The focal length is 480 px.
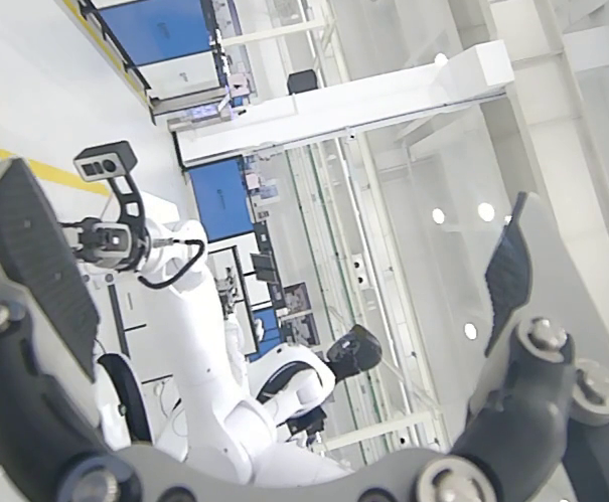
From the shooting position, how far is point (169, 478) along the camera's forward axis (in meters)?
0.07

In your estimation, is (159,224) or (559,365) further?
(159,224)

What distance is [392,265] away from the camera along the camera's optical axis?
7.92m

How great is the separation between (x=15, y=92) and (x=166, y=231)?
230.7 centimetres

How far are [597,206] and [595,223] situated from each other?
0.21 metres

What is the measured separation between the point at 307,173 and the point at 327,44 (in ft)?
6.96

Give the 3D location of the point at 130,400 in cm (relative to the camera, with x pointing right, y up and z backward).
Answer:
(-74.6, -64.2, -212.9)

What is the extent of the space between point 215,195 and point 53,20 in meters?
4.18

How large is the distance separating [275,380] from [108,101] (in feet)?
10.57

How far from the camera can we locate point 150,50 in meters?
4.76

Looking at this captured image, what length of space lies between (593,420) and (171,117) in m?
6.74

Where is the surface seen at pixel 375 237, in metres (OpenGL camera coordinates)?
(1.156, 0.223, -7.894)

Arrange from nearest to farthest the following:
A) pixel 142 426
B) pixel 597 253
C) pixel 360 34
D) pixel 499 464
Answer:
pixel 499 464
pixel 142 426
pixel 597 253
pixel 360 34

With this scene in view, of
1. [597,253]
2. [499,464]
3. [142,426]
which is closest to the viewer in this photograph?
[499,464]

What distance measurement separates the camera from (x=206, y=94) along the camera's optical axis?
6.26 meters

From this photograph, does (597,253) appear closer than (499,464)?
No

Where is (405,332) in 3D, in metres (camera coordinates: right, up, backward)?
(1.597, -1.271, -8.021)

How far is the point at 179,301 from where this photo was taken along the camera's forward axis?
0.63 metres

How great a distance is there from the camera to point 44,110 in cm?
267.7

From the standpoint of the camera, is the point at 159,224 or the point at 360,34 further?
the point at 360,34

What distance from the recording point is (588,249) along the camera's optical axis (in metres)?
5.95

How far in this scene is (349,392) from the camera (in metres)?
7.74

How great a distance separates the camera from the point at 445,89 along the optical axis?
242.94 inches
